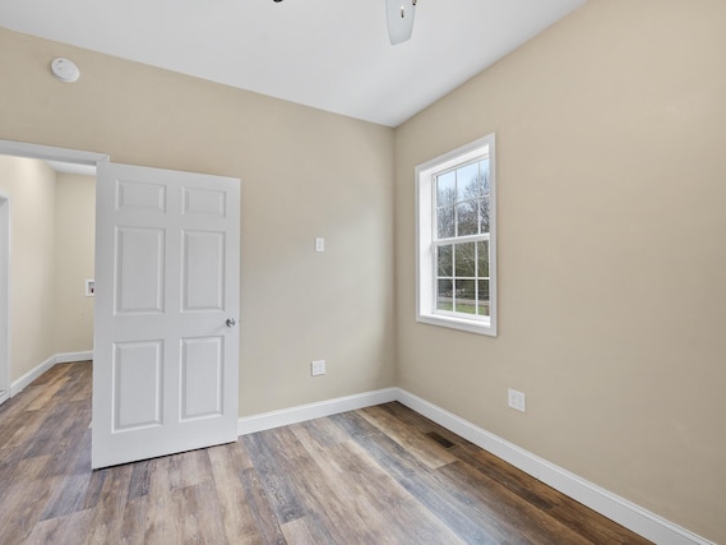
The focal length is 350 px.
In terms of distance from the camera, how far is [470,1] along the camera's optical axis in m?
1.93

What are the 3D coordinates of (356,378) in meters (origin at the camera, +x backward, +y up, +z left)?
(-3.29, -0.99, 0.07)

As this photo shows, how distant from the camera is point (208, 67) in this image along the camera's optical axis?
2.49 metres

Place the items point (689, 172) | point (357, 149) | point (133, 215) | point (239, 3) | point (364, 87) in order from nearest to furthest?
1. point (689, 172)
2. point (239, 3)
3. point (133, 215)
4. point (364, 87)
5. point (357, 149)

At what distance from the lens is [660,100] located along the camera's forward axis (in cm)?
170

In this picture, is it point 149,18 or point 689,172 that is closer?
point 689,172

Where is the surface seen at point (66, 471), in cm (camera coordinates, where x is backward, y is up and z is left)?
(-213, -125, 186)

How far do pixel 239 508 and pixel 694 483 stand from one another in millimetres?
2156

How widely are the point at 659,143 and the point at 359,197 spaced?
7.12ft

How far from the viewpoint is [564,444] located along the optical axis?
6.78 ft

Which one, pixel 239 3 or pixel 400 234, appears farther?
pixel 400 234

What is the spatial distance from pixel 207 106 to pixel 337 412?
2.76 m

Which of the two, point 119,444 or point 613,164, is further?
point 119,444

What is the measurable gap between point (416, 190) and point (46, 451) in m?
3.47

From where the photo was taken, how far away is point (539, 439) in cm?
220

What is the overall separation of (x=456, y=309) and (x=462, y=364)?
0.47 metres

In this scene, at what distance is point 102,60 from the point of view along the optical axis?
2.29m

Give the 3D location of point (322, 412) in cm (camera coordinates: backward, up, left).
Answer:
(-306, -123, 36)

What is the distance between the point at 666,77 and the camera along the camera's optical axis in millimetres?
1678

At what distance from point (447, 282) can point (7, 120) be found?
3.25m

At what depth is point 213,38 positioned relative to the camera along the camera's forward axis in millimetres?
2203

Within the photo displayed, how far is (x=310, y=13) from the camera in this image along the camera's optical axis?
1992 mm

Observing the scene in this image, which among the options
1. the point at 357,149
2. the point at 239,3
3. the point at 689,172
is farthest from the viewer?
the point at 357,149
